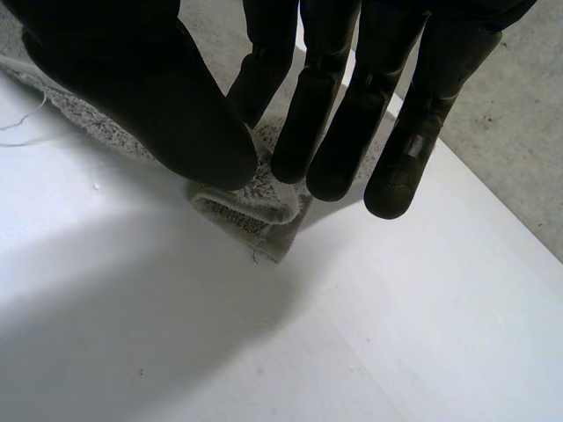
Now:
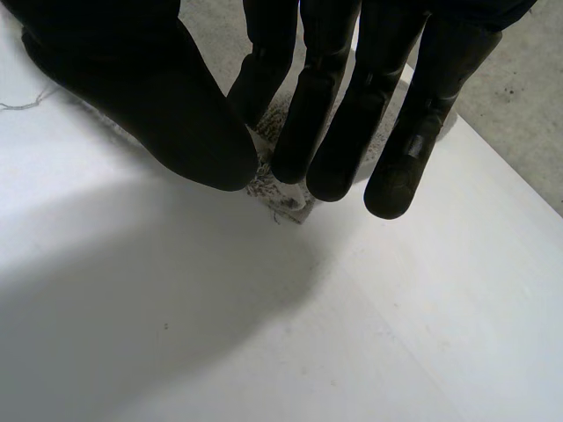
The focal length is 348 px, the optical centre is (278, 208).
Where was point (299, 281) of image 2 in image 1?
[273, 320]
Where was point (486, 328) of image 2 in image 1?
[457, 359]
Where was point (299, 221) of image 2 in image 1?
[276, 261]
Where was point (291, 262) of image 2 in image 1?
[266, 301]
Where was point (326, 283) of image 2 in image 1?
[300, 321]
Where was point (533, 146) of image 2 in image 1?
[511, 171]
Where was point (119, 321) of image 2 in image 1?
[95, 368]
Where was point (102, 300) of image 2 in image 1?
[79, 348]
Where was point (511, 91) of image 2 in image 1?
[489, 119]
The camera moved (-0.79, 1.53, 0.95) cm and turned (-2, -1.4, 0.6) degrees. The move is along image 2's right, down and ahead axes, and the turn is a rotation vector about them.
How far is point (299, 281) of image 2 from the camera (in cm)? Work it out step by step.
Match in image 1: (273, 320)
Lens distortion: small
With the camera's turn undone = (273, 320) rotated by (2, 1.4, -0.6) degrees = (283, 307)
Disparity in y = 307 - 281 = 26 px
Pixels from centre = 307 - 208 = 99 px
Depth = (focal length * move down - pixels from centre * move ahead) / disparity = (348 * 1.53 - 99 * 0.95) / 26 = (532.44 - 94.05) / 26 = 438.39 / 26 = 16.9 cm
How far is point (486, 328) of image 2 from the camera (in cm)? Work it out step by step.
Match in image 1: (457, 359)
Lens distortion: small
With the camera's turn undone = (457, 359) rotated by (2, 1.4, -0.6) degrees = (467, 345)
Disparity in x = 467 - 486 = -19 px
Pixels from centre = 467 - 278 = 189 px
Depth = (focal length * move right - pixels from centre * move ahead) / disparity = (348 * (-0.79) - 189 * 0.95) / (-19) = (-274.92 - 179.55) / (-19) = -454.47 / (-19) = 23.9 cm
